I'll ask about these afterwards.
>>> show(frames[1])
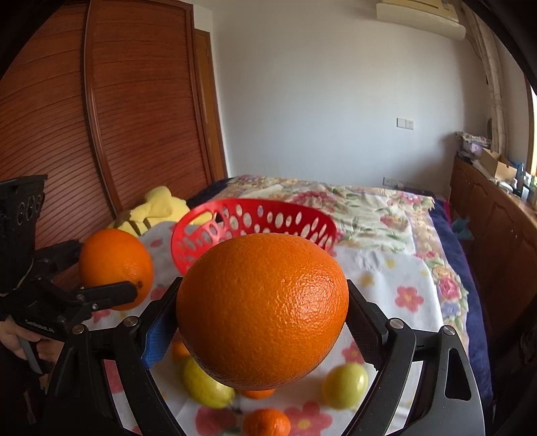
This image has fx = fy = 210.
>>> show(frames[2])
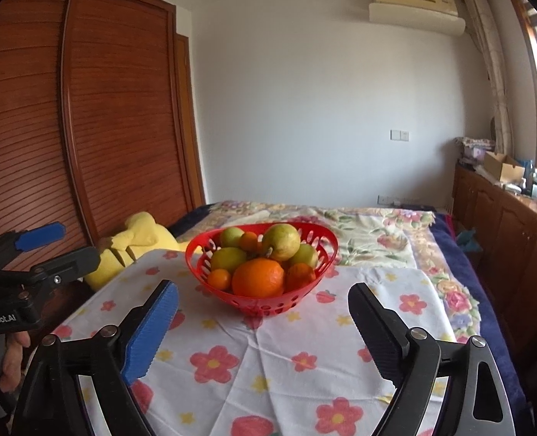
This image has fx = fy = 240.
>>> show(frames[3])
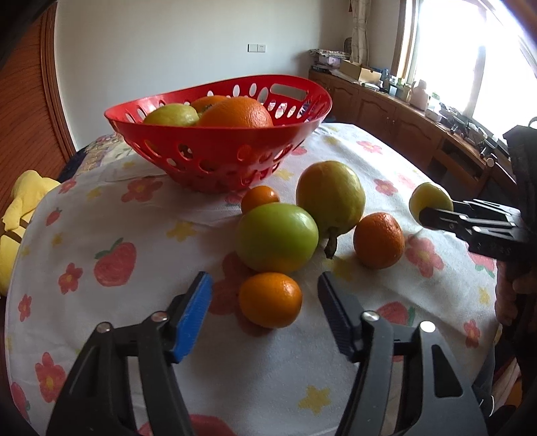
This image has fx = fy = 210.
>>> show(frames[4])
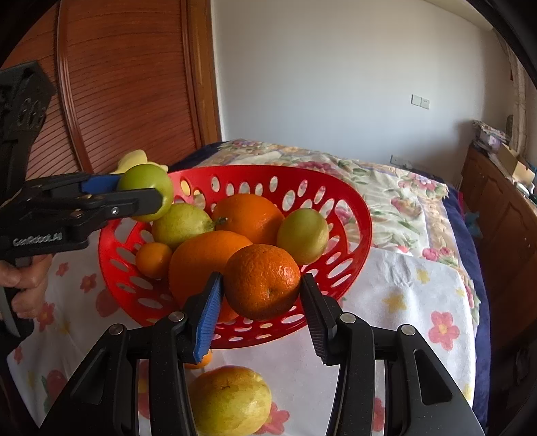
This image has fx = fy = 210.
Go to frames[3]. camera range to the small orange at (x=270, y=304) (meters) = 0.11
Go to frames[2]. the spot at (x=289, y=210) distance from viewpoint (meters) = 1.44
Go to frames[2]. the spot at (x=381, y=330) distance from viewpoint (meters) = 0.08
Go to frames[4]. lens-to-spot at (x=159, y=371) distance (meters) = 0.04
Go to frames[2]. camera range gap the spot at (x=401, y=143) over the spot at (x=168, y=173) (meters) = 0.52
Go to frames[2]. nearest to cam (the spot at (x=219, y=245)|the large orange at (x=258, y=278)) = large orange at (x=258, y=278)
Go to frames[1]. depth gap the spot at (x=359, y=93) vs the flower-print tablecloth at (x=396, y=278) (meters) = 1.14
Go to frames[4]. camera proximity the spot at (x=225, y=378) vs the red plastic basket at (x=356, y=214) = spot at (x=225, y=378)
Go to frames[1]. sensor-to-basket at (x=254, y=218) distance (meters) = 0.40
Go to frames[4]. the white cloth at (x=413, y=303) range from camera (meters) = 0.19
